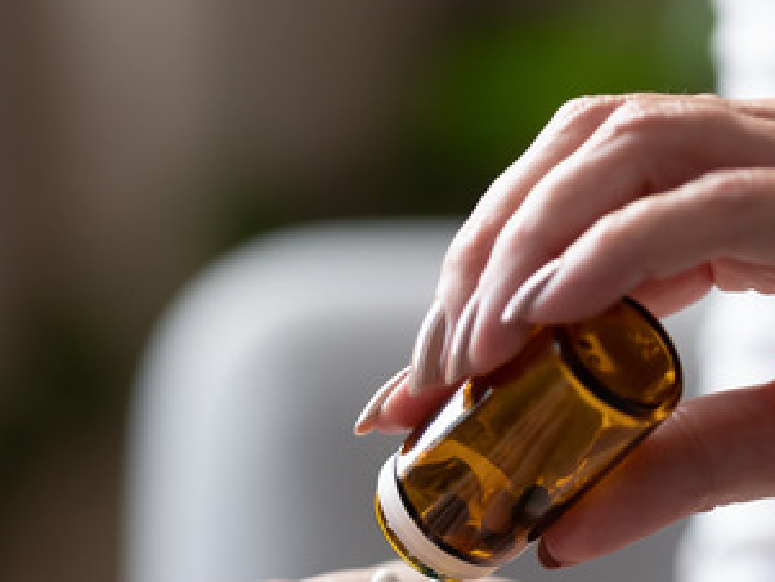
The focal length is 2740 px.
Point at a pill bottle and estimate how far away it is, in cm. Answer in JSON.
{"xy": [526, 441], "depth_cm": 48.6}
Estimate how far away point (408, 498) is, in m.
0.506
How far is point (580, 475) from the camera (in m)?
0.492
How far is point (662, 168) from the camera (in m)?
0.455
